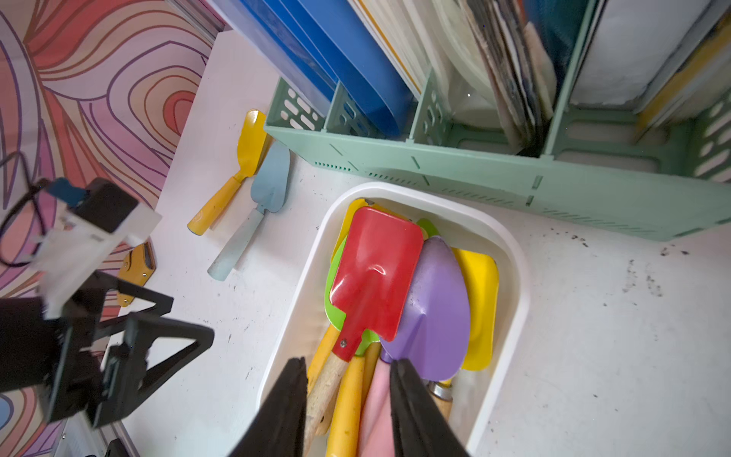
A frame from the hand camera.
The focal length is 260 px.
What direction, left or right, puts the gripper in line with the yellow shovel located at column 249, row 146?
Going by the photo, left.
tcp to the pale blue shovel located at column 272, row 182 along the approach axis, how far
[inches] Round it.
Approx. 11 inches.
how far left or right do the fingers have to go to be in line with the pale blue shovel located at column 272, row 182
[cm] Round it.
Something like 12 centimetres left.
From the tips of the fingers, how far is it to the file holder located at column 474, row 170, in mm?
148 millimetres.
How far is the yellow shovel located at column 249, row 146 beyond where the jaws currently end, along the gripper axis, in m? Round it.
Approx. 0.34 metres.
